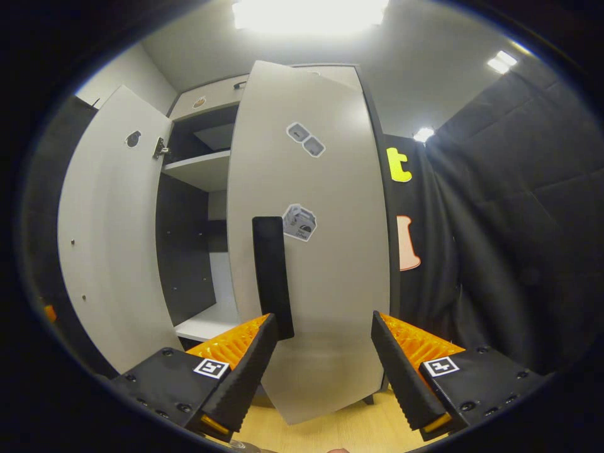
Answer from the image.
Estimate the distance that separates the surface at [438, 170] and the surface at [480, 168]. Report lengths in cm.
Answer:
Approximately 32.0 cm.
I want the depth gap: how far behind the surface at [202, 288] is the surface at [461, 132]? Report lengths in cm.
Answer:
Around 11.9 cm deeper.
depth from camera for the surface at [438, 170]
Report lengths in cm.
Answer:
Approximately 90.6 cm.
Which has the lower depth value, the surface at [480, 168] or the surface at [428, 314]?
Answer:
The surface at [480, 168] is nearer the lens.
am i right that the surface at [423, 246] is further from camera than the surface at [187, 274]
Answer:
yes
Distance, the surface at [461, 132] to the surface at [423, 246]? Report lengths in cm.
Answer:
I get 70.2 cm.
